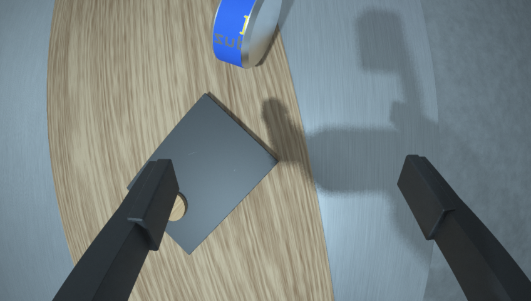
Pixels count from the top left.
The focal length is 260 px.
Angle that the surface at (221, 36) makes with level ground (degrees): 49 degrees
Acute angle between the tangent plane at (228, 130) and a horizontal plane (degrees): 0 degrees
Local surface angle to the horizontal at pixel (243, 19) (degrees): 26 degrees
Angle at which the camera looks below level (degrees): 85 degrees
